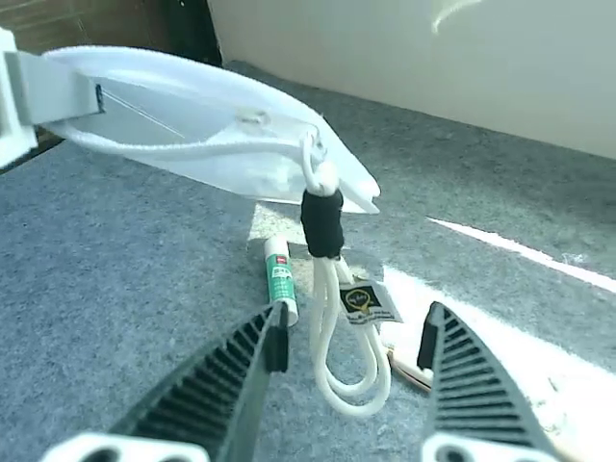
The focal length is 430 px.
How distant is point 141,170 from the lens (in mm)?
505

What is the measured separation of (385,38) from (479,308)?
34.0cm

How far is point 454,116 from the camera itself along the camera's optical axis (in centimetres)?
50.3

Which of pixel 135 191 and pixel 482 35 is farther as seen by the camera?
pixel 135 191

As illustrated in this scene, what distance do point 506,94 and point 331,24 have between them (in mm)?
232

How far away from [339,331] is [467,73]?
31.8 cm

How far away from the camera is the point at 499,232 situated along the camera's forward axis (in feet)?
1.19

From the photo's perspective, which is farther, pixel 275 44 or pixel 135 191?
pixel 275 44

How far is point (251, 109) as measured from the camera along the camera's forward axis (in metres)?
0.17

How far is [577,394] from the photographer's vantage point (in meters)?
0.26

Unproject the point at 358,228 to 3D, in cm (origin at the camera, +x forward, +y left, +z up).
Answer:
(38.6, -3.5, 0.2)

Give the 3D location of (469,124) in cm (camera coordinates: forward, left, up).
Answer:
(49.0, -16.9, 12.0)

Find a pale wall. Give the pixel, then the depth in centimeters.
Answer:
[433,67], 48.5 centimeters

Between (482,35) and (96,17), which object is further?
(96,17)

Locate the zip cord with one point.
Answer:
[320,319]

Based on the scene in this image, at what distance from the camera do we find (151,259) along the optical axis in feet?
1.28

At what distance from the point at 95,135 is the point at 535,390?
27.4 centimetres

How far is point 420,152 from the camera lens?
0.46m

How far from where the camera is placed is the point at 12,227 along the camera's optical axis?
454 mm
